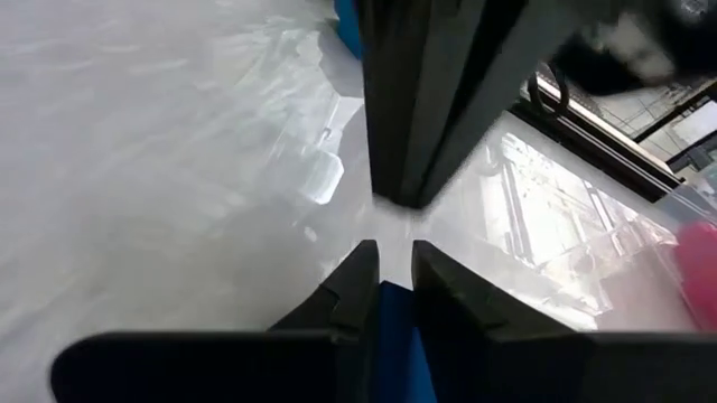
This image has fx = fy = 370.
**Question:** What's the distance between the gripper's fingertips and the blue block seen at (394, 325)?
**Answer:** I'd put it at 22 millimetres.

